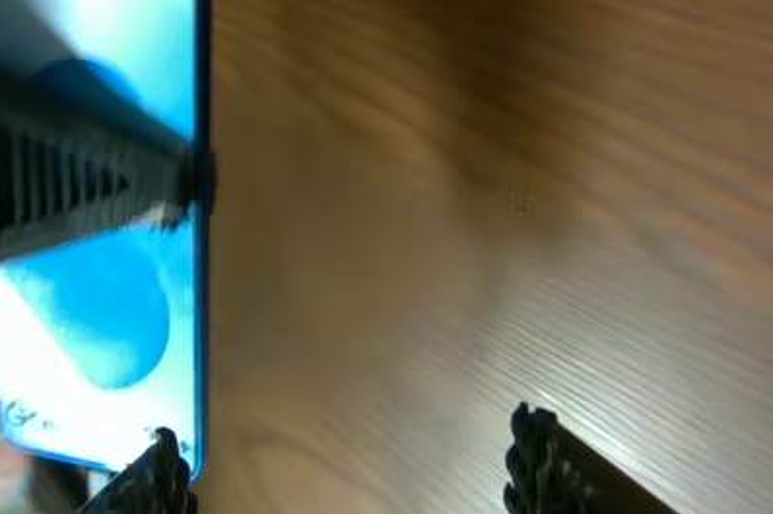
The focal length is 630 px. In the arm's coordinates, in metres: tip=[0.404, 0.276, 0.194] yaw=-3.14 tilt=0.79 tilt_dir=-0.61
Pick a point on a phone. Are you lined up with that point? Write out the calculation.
Phone: pixel (86, 20)
Spot straight below the gripper: (655, 338)
Offset right in the image ≈ -0.094 m
Offset up in the image ≈ 0.095 m
Image right, in the arm's axes = (cos(yaw), sin(yaw)) = (cos(-3.14), sin(-3.14)) = (-1.000, -0.002)
Image up, in the arm's axes = (-sin(yaw), cos(yaw)) = (0.002, -1.000)
Move = offset right · image right + offset up · image up = -0.094 · (-1.000, -0.002) + 0.095 · (0.002, -1.000) = (0.094, -0.095) m
Target = tip + move = (0.404, 0.276) + (0.094, -0.095) = (0.498, 0.181) m
Length of the move = √(0.094² + (-0.095)²) = 0.134 m
Lined up (within 0.02 m)? 0.134 ≥ 0.02, so no
